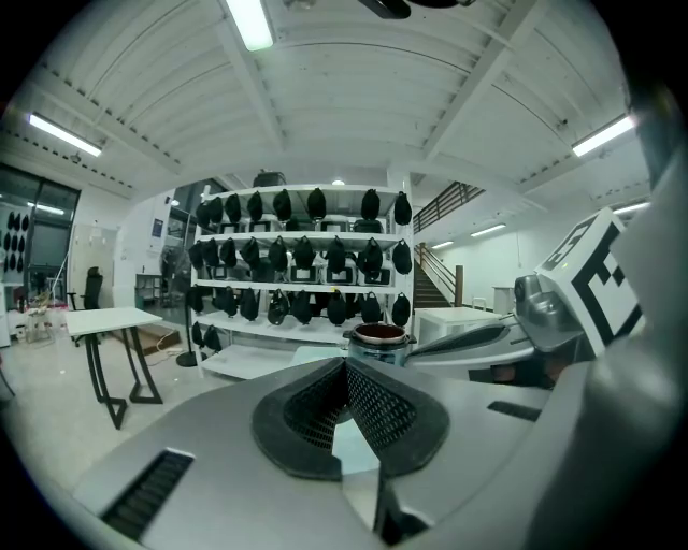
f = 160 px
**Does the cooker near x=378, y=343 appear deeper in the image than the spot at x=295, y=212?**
no

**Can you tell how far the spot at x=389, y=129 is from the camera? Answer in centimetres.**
153.4 centimetres

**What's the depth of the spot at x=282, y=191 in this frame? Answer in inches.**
46.9 inches

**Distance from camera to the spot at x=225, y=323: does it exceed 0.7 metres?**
yes

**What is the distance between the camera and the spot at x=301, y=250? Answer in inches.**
45.5 inches

